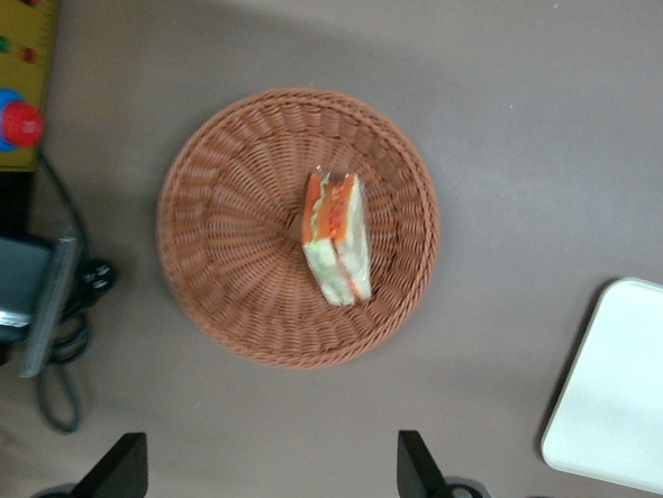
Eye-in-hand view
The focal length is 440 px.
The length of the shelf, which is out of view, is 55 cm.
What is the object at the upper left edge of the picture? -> It is a yellow panel bearing a red push button with a blue base.
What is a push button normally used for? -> A push button is normally pressed by hand to operate or stop a machine or device.
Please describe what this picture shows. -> The picture shows a wrapped sandwich in a round woven basket on a grey surface, with a white object to the right, a yellow panel with a red button and a dark cable to the left, and two black gripper fingers at the bottom edge.
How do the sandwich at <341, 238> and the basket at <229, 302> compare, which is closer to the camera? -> the sandwich
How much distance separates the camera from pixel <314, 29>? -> 18.7 inches
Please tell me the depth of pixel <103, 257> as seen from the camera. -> 19.8 inches
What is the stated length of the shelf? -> The stated length of the shelf is 55 cm.
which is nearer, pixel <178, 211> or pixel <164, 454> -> pixel <178, 211>
